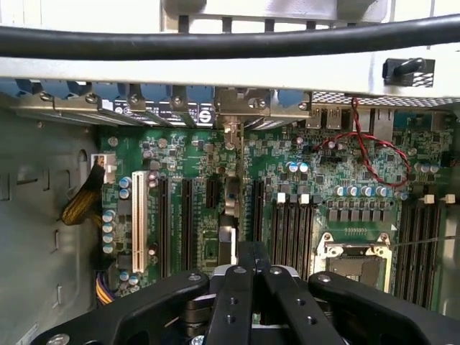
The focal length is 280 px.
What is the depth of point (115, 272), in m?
0.245
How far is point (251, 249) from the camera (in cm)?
14.0
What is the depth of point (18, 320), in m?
0.153
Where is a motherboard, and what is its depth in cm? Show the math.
Pixel: (184, 197)
Edges: (102, 197), (443, 211)
Size in pixels = sqrt((443 - 102)^2 + (211 - 197)^2) = 341 px
Real size: about 31.6 cm
Distance from the camera = focal length * real size / size in pixels = 280 * 31.6 / 341 = 25.9 cm
